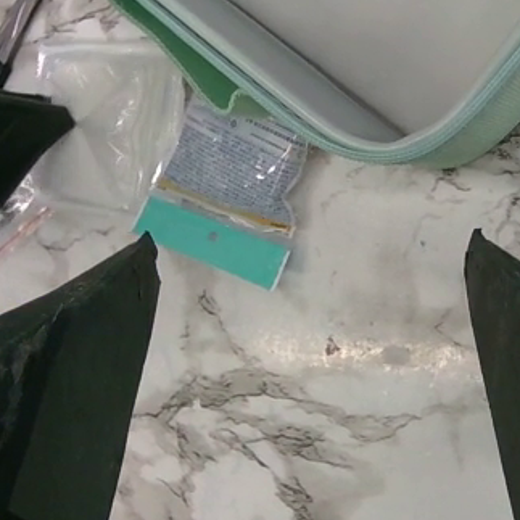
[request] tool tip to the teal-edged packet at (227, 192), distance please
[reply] ~14.5cm.
